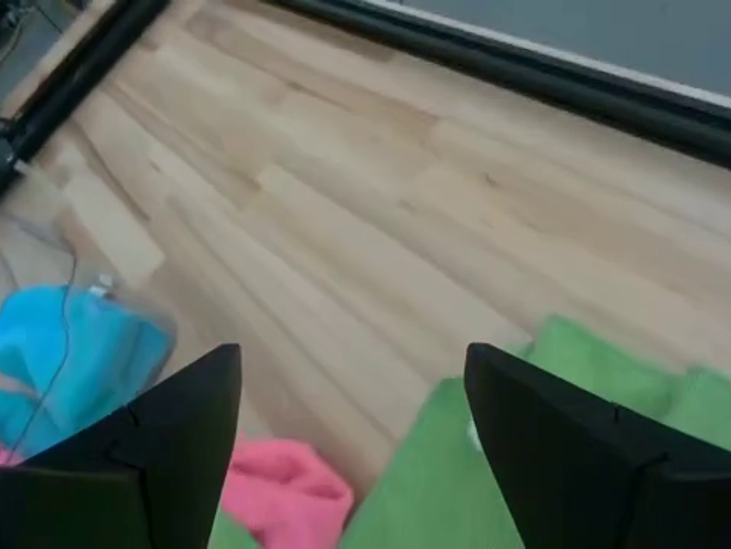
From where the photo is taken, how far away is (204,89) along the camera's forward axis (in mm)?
481

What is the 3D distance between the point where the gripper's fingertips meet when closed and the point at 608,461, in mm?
54

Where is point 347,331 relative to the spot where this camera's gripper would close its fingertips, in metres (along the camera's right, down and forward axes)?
(-0.011, 0.017, 0.205)

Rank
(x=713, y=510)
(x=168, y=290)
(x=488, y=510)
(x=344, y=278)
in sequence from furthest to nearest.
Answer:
(x=168, y=290) > (x=344, y=278) > (x=488, y=510) > (x=713, y=510)

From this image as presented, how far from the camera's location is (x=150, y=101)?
1.675ft

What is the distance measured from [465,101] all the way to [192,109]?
0.272 metres

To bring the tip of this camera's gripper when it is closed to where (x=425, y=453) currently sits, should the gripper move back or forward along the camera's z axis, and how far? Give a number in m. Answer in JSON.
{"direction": "forward", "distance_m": 0.156}

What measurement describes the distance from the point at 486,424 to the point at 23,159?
65.1cm

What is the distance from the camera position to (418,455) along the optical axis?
0.267 metres

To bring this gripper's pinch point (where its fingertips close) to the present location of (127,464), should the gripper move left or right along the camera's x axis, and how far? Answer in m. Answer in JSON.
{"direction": "left", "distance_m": 0.027}

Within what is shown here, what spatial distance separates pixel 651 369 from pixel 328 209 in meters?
0.218

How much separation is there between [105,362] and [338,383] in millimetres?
157

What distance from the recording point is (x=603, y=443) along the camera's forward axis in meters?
0.068

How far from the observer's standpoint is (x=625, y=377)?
0.248 m

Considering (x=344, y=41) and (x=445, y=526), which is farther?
(x=344, y=41)

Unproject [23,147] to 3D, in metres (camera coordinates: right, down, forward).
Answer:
(-0.410, -0.153, 0.550)

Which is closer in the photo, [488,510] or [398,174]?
[488,510]

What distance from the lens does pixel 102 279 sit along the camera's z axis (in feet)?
1.374

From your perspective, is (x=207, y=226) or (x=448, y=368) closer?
(x=448, y=368)

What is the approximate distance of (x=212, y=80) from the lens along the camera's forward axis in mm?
483

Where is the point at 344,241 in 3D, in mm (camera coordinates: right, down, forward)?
(-15, -23, 343)

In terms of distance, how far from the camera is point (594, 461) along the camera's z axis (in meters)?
0.070

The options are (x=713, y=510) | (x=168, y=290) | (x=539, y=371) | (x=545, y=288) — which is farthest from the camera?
(x=168, y=290)

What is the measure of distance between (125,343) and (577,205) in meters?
0.299

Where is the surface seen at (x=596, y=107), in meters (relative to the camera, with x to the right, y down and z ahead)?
(0.137, -0.100, 0.310)

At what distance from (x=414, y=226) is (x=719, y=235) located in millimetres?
159

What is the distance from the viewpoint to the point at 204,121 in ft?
1.508
